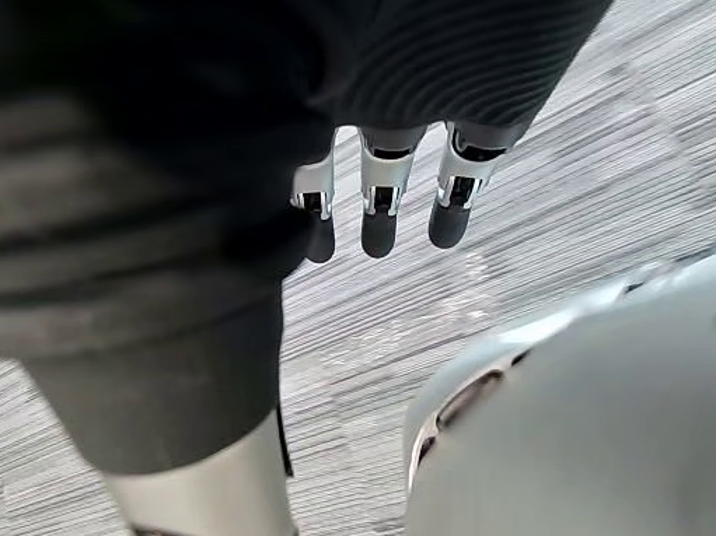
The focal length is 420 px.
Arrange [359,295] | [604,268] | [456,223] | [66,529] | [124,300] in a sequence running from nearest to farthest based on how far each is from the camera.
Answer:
[124,300] < [456,223] < [604,268] < [359,295] < [66,529]

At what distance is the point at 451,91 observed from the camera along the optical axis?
0.090m

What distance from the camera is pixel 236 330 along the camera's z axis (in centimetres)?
5.7

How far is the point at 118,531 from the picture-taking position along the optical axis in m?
0.699

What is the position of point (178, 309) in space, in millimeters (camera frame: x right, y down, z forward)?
(-22, 5, 51)

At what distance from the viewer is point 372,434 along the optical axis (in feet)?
1.754

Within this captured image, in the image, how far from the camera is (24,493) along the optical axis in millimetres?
811

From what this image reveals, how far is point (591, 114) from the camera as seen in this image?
492mm

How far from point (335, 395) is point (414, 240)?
0.762 feet

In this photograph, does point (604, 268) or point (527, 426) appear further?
point (604, 268)

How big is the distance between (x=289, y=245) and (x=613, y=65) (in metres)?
0.565

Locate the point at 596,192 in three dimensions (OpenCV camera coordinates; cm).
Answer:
(26.0, -8.2, 47.7)

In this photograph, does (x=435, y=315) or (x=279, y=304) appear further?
(x=435, y=315)

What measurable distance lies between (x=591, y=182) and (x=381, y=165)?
1.363ft

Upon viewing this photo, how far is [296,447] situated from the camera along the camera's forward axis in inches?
22.60

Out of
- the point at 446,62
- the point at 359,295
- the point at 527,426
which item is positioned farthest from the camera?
the point at 359,295

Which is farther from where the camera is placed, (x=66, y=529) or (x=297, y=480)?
(x=66, y=529)

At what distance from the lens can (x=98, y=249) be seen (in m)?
0.046

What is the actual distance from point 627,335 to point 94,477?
89.6cm

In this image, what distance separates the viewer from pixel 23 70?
3.9 centimetres

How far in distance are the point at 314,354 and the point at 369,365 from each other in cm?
8.3

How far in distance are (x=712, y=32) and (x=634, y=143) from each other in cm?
13.5

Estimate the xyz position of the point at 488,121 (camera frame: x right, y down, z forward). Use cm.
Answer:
(3.2, -3.6, 10.7)
